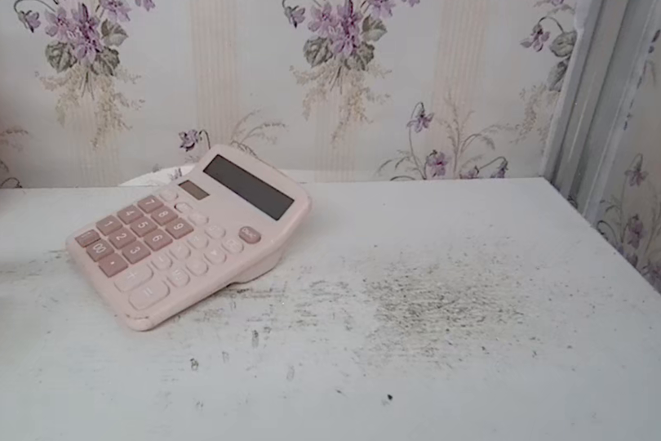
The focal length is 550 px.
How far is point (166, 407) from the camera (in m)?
0.281
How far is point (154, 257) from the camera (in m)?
0.359
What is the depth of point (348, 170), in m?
0.523
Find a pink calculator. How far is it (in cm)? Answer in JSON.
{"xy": [205, 233], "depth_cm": 37.3}
